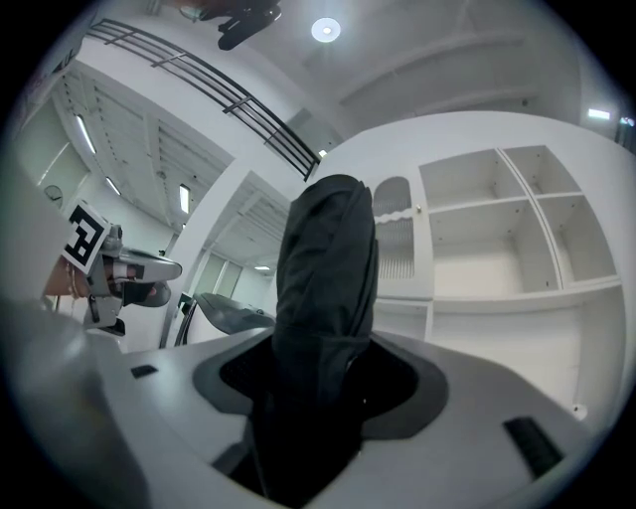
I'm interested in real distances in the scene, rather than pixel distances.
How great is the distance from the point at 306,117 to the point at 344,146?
6.172 ft

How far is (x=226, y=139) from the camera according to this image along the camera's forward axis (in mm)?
1226

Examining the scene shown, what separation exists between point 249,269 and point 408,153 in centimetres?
654.0

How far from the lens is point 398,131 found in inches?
50.24

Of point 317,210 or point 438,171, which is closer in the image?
point 317,210

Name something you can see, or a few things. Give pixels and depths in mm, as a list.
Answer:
- umbrella [328, 258]: 87 mm

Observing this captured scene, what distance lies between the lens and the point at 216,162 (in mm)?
1667

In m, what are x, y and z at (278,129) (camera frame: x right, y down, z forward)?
(-0.686, -2.083, 1.998)

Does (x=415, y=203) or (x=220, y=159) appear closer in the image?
(x=415, y=203)

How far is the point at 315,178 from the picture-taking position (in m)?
2.15

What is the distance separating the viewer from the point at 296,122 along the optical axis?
298.3 cm

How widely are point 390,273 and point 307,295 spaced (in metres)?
0.47

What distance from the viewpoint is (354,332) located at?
0.08 m

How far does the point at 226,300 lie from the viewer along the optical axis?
739 millimetres

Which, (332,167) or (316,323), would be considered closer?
(316,323)

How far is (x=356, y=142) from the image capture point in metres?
1.87

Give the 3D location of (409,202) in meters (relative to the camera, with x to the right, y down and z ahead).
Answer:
(0.368, -0.220, 0.543)

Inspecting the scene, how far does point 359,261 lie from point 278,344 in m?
0.07
